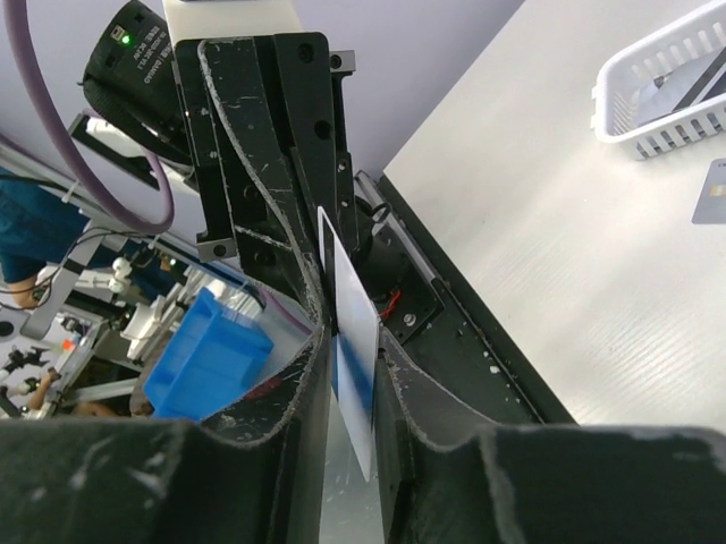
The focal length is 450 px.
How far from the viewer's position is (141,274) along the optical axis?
1.29 meters

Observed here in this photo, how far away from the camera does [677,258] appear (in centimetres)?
30.4

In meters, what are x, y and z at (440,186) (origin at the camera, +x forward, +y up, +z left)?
(0.572, 0.115, -0.100)

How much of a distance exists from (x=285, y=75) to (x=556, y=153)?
0.35 metres

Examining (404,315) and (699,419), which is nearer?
(699,419)

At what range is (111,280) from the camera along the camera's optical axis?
120.6 centimetres

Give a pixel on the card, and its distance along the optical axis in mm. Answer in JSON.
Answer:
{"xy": [356, 340], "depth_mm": 137}

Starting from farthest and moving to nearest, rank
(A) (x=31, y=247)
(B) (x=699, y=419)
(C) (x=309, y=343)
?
(A) (x=31, y=247), (B) (x=699, y=419), (C) (x=309, y=343)

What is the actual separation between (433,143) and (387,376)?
58.7 centimetres

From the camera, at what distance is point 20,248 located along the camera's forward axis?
136.1 cm

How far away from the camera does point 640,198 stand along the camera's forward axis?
34.7cm

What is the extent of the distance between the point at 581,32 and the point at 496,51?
0.14 m

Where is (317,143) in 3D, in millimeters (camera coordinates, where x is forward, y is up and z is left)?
(176, 53, 18)

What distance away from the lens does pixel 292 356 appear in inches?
25.70

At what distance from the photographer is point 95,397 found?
8.383ft

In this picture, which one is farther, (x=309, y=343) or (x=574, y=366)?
(x=574, y=366)

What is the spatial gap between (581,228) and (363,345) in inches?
12.34

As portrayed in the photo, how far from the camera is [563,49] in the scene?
51.2cm
